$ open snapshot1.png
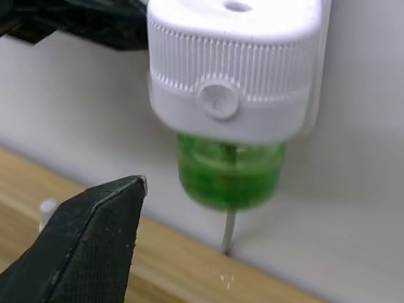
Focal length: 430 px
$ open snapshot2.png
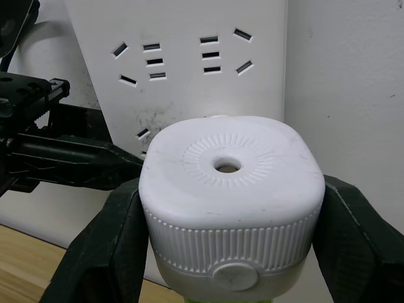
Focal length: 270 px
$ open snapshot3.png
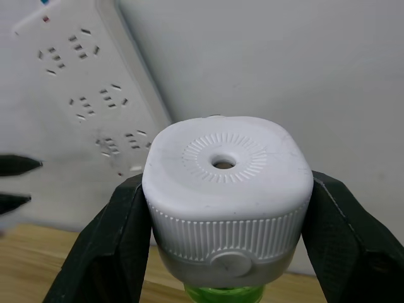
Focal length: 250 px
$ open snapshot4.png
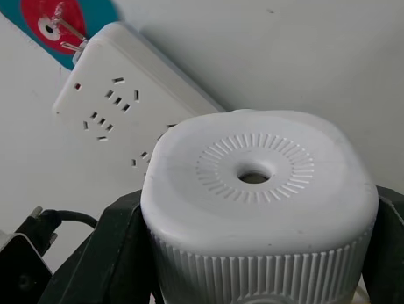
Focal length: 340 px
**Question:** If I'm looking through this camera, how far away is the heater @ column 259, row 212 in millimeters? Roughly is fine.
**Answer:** About 72 mm

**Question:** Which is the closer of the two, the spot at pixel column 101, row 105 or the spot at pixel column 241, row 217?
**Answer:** The spot at pixel column 241, row 217

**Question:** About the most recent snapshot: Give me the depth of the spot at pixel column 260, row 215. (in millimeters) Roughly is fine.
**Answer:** About 71 mm

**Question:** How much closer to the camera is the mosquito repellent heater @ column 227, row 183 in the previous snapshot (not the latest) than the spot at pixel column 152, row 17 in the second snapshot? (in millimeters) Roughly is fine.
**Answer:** 27 mm

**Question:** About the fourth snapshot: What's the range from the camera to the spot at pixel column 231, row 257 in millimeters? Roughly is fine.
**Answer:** About 67 mm

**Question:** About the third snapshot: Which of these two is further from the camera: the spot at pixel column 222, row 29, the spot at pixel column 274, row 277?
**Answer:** The spot at pixel column 222, row 29

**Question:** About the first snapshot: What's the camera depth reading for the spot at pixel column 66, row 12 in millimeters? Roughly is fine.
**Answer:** About 193 mm

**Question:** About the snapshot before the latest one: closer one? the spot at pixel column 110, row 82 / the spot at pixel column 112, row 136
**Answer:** The spot at pixel column 110, row 82

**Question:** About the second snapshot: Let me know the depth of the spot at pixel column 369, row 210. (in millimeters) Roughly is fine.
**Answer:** About 69 mm

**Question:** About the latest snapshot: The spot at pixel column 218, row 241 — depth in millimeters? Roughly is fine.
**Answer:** About 67 mm

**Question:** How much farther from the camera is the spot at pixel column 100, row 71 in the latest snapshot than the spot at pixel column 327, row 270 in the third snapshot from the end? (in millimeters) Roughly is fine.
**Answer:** 125 mm

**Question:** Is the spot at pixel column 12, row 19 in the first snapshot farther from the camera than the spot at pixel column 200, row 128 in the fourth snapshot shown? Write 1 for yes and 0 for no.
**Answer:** 1

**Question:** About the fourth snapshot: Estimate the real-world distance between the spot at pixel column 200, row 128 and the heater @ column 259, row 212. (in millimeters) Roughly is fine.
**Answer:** About 37 mm

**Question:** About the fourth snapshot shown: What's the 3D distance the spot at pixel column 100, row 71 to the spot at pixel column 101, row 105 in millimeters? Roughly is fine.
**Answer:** About 22 mm

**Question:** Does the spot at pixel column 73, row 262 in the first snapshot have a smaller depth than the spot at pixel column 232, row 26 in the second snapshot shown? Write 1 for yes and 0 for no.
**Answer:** 1

